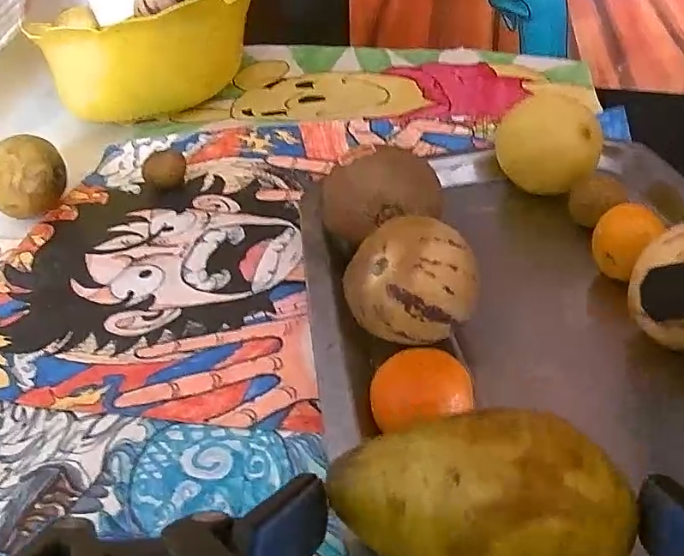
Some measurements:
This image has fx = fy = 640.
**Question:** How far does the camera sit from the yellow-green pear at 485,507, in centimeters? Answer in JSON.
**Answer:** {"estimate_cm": 10.7}

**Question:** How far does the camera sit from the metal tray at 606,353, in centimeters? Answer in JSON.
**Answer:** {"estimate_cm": 22.3}

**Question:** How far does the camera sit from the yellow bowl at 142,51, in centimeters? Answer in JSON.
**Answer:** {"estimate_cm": 45.1}

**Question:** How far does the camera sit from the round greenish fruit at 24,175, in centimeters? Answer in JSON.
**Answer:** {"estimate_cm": 35.4}

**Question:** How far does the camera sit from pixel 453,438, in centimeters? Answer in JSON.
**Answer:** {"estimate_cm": 11.7}

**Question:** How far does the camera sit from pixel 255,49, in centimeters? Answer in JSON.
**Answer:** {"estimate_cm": 63.8}

